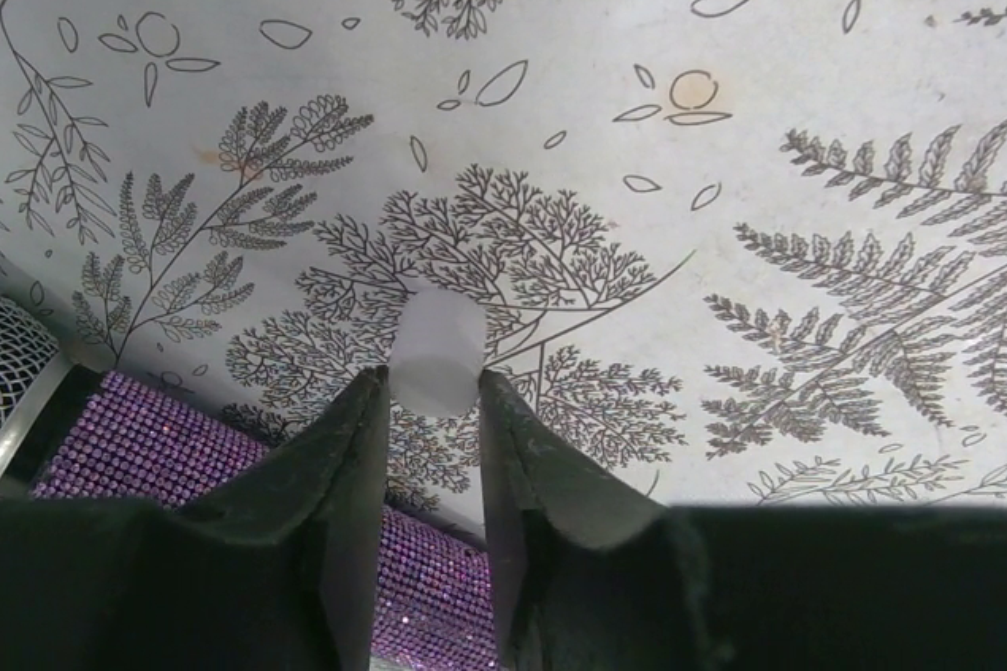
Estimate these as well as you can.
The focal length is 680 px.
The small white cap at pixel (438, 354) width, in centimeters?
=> Close to 1.9 cm.
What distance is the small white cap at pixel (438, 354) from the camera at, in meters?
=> 0.136 m, roughly.
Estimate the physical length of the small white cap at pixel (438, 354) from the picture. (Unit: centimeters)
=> Approximately 2.8 cm.
